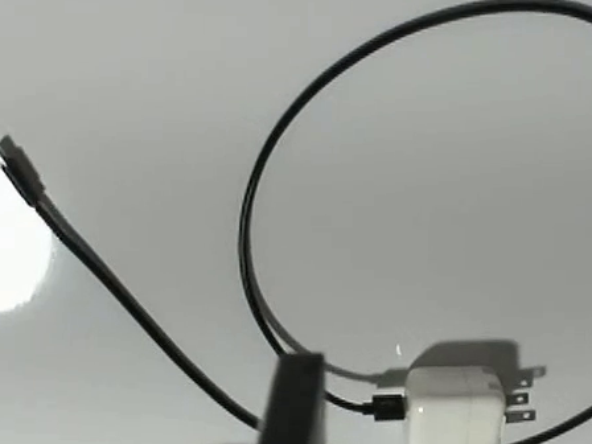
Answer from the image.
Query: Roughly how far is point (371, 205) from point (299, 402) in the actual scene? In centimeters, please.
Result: Approx. 28.4 centimeters.
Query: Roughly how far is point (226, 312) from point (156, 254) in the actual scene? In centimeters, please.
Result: Approx. 4.1 centimeters.
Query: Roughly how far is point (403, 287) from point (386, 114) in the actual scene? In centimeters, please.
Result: Approx. 8.4 centimeters.
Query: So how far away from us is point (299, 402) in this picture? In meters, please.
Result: Approx. 0.137 meters.
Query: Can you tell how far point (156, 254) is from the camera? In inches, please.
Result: Approx. 16.7 inches.
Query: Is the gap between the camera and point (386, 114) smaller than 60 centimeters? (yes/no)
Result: Yes.
